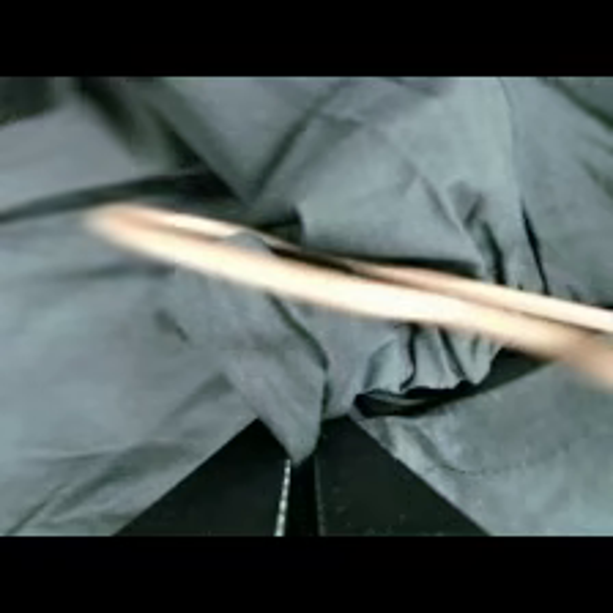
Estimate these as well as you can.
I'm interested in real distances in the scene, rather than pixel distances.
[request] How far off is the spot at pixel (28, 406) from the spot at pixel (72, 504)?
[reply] I'd say 3.7cm.
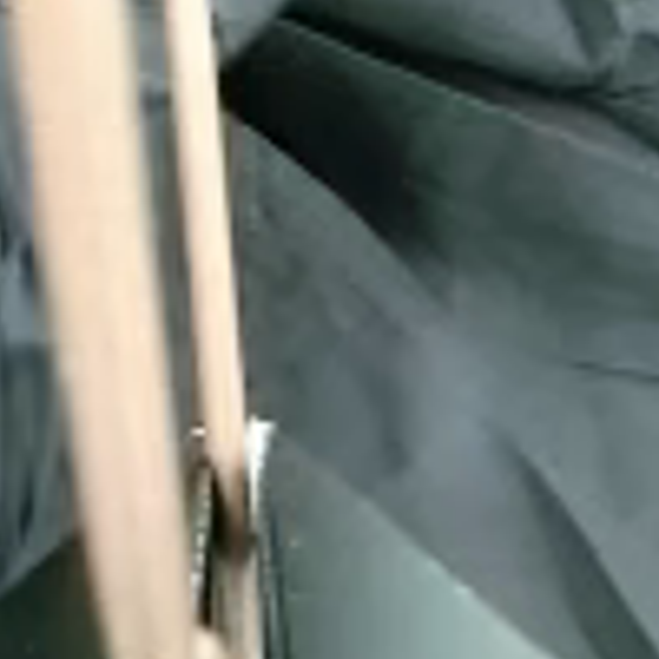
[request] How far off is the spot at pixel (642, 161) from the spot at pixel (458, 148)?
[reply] I'd say 3.5cm.
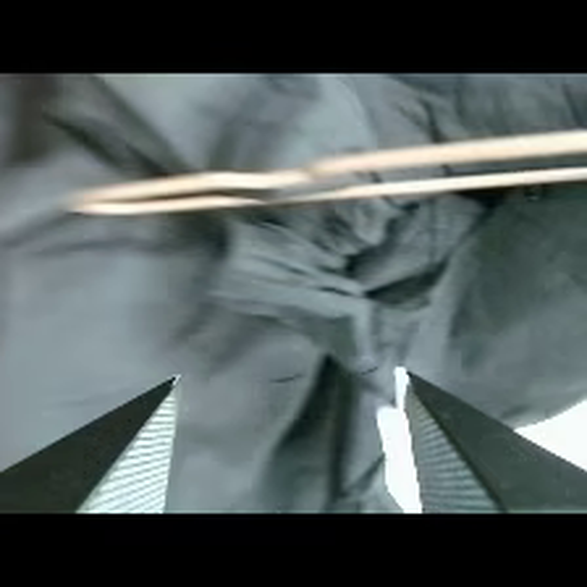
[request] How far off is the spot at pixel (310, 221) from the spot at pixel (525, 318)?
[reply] I'd say 14.7cm.
